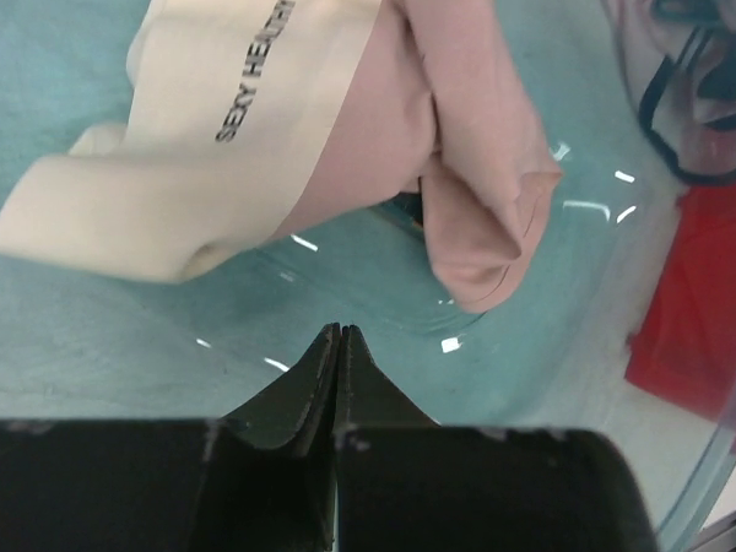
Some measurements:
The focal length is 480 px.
Determine whether the surface at (164, 20) is located at a distance greater than 30 cm from the camera. No.
From the camera's viewpoint, is the surface at (241, 293) closer in than the surface at (41, 114)? No.
Please tell me the depth of the surface at (58, 33) as seen from the camera. Round it. Approximately 16 cm.
Of the surface at (275, 47) and the surface at (596, 425), is the latter farther from the camera? Yes.
